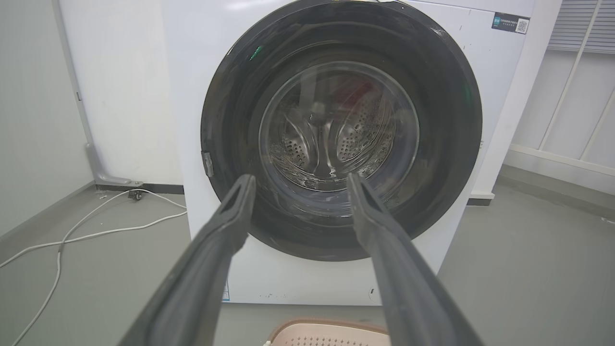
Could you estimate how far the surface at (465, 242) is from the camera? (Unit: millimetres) ~954 mm
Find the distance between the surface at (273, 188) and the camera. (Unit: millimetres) ~500 mm
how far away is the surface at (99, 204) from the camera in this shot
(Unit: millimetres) ~1038 mm
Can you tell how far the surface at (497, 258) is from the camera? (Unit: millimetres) ~878 mm
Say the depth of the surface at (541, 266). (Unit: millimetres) ~837 mm
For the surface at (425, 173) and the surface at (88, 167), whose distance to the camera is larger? the surface at (88, 167)
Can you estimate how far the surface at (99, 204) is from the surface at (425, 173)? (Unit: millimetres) ~1323 mm
